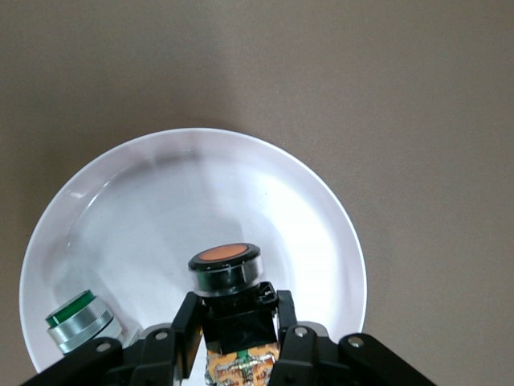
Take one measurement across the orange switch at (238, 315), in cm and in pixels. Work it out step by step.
Real size ≈ 3.3 cm
Opposite edges: (203, 321), (275, 310)
Size in the image = √((275 − 203)² + (321 − 310)²) = 73 px
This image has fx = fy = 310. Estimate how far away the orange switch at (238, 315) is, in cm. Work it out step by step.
Distance = focal length × real size ÷ size in the image = 310 × 3.3 ÷ 73 = 14.0 cm
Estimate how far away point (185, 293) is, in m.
0.18
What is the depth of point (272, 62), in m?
0.18
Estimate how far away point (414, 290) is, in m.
0.20
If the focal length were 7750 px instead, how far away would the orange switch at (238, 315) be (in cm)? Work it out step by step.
Distance = focal length × real size ÷ size in the image = 7750 × 3.3 ÷ 73 = 350.3 cm
